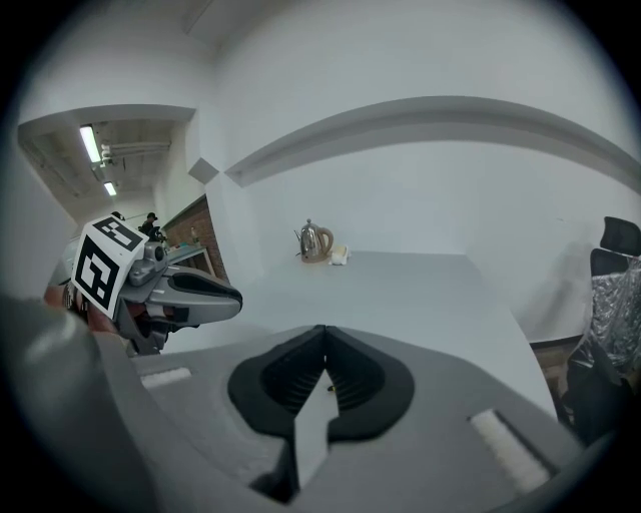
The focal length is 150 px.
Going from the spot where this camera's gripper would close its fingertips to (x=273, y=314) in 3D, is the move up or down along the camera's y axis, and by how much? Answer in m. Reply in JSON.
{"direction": "down", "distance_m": 0.133}

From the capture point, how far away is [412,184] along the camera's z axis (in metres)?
0.614

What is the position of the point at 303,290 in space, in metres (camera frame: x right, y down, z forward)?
(-0.079, 0.134, 0.559)

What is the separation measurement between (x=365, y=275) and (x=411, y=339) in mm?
335

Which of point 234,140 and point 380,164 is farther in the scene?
point 234,140

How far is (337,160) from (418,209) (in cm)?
48.4

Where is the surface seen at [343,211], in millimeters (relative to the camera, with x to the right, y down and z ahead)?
(102, -238, 825)

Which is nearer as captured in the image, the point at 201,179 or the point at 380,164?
the point at 380,164

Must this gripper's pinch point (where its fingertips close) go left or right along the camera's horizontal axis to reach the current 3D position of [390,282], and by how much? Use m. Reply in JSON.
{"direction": "right", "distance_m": 0.244}

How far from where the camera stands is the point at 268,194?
1.024 meters

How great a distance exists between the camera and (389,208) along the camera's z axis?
707mm

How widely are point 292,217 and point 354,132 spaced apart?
62.8 cm

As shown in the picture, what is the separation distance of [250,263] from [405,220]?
123.6 centimetres

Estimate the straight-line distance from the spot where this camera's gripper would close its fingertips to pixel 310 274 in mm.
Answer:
581

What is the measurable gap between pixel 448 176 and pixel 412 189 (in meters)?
0.180

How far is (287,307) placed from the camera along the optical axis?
0.470m

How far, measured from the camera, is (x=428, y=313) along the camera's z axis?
343 millimetres

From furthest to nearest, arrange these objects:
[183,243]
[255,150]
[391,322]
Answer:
[183,243] → [255,150] → [391,322]

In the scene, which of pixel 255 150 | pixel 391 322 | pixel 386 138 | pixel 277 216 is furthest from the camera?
pixel 277 216

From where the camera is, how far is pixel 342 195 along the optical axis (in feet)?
2.602

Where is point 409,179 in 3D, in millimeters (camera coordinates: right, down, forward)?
(393, -348, 612)

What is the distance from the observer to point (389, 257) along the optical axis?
0.730 metres

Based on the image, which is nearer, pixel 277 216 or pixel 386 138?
pixel 386 138

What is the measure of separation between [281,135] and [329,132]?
9.84 inches

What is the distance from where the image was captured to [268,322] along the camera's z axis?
407mm

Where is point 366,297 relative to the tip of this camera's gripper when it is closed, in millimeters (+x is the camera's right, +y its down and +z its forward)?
(139, 83, 359)

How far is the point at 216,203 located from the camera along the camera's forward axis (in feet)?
3.627
